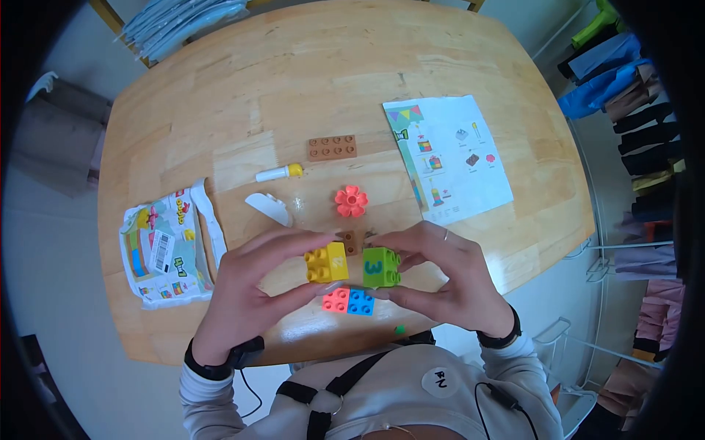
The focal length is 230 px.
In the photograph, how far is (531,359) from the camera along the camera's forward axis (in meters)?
0.197

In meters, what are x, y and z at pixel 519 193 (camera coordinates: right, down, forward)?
(0.299, -0.061, 0.306)

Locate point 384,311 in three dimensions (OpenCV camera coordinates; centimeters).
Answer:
(4.9, 11.4, 28.8)

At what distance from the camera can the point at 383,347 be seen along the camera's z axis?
0.296m

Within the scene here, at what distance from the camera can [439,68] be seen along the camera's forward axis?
322 millimetres

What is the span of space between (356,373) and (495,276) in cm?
25.7

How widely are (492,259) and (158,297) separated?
0.525 metres

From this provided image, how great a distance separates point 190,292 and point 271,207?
181mm

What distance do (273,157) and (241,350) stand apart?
0.836ft

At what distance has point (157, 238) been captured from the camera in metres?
0.244

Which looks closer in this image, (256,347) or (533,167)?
(256,347)

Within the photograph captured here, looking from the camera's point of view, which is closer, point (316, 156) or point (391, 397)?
point (391, 397)

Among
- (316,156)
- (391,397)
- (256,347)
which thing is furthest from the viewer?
(316,156)

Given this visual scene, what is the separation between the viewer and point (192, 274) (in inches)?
10.25

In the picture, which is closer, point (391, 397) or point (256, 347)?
point (391, 397)

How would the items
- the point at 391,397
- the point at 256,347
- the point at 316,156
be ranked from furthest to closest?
1. the point at 316,156
2. the point at 256,347
3. the point at 391,397

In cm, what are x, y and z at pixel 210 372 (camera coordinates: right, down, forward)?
(-15.0, 15.8, 17.3)

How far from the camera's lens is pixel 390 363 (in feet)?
0.722

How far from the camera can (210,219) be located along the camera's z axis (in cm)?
28.2

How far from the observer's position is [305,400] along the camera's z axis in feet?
0.567

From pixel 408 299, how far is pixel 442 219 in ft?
0.541

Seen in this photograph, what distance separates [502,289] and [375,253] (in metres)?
0.268

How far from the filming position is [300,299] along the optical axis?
178 millimetres
